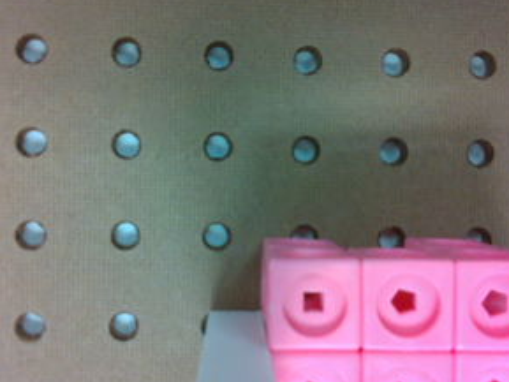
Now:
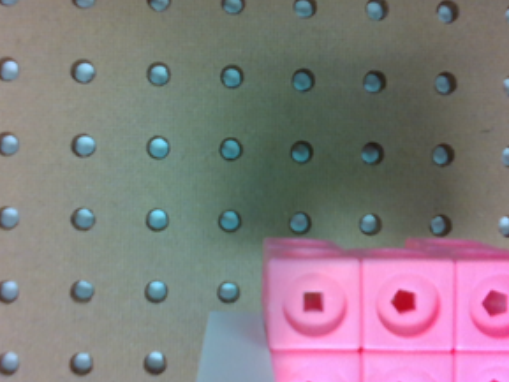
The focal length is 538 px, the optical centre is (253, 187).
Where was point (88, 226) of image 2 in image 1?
[38, 243]
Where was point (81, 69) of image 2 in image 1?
[30, 46]
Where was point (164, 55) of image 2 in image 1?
[134, 28]
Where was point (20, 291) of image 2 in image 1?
out of view
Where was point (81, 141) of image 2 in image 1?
[29, 137]
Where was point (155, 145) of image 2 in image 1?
[123, 141]
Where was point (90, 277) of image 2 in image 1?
[40, 308]
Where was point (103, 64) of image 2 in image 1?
[56, 40]
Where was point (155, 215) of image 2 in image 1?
[123, 229]
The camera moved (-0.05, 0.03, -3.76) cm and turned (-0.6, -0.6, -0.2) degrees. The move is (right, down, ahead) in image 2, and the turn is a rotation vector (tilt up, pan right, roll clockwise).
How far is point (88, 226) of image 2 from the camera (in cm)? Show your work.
In image 1: (38, 243)
Lens distortion: small
With the camera's turn undone = (38, 243) rotated by (0.6, 0.6, 0.2) degrees = (45, 236)
Disparity in x = 45 - 88 = -43 px
Pixels from centre = 45 - 253 = -208 px
Depth = (focal length * move right - pixels from centre * move ahead) / disparity = (538 * (-0.05) - (-208) * (-3.76)) / (-43) = (-26.9 - 782.08) / (-43) = -808.98 / (-43) = 18.8 cm
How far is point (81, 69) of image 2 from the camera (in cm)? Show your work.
In image 1: (30, 46)
Lens distortion: small
With the camera's turn undone = (30, 46) rotated by (0.6, 0.6, 0.2) degrees = (36, 40)
Disparity in x = 36 - 81 = -45 px
Pixels from centre = 36 - 253 = -217 px
Depth = (focal length * move right - pixels from centre * move ahead) / disparity = (538 * (-0.05) - (-217) * (-3.76)) / (-45) = (-26.9 - 815.92) / (-45) = -842.82 / (-45) = 18.7 cm
